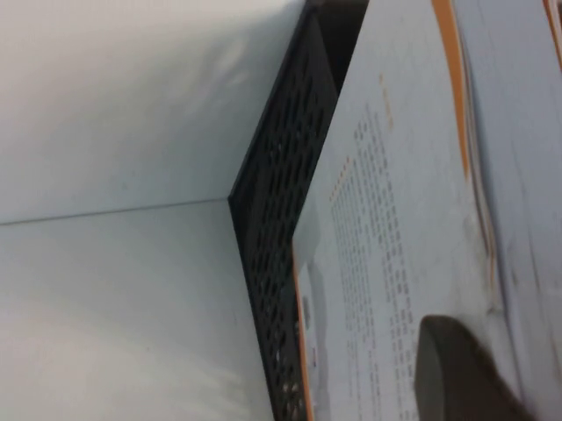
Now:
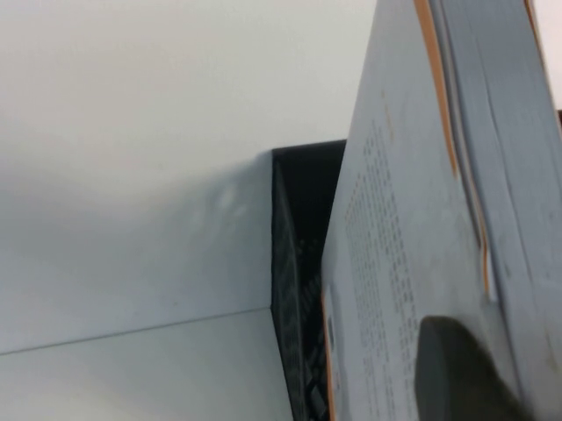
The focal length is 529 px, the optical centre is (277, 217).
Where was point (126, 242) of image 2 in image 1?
[86, 104]
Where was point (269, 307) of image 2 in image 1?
[227, 198]
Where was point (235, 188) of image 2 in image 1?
[245, 45]
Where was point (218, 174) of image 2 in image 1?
[230, 23]
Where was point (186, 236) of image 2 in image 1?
[164, 104]
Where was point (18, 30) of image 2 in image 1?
out of view
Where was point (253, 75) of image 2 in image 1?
out of view
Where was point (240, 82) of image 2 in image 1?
out of view
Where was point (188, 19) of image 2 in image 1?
out of view
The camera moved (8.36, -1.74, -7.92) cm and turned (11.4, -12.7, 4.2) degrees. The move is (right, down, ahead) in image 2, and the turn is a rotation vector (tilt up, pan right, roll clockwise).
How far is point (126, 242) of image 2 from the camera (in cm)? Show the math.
Same point in image 1: (86, 104)
Lens distortion: small
With the camera's turn undone = (86, 104) rotated by (-11.4, 12.7, -4.2) degrees = (210, 223)
Disparity in x = 210 - 126 = 84 px
Pixels from centre = 210 - 277 = -67 px
Depth = (focal length * move right - pixels from centre * move ahead) / disparity = (529 * 8.36 - (-67) * (-7.92)) / 84 = (4422.44 - 530.64) / 84 = 3891.8 / 84 = 46.3 cm
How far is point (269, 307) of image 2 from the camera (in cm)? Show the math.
Same point in image 1: (227, 198)
Lens distortion: small
With the camera's turn undone = (227, 198) rotated by (-11.4, 12.7, -4.2) degrees = (348, 304)
Disparity in x = 348 - 269 = 79 px
Pixels from centre = 348 - 277 = 71 px
Depth = (focal length * move right - pixels from centre * move ahead) / disparity = (529 * 8.36 - 71 * (-7.92)) / 79 = (4422.44 - (-562.32)) / 79 = 4984.76 / 79 = 63.1 cm
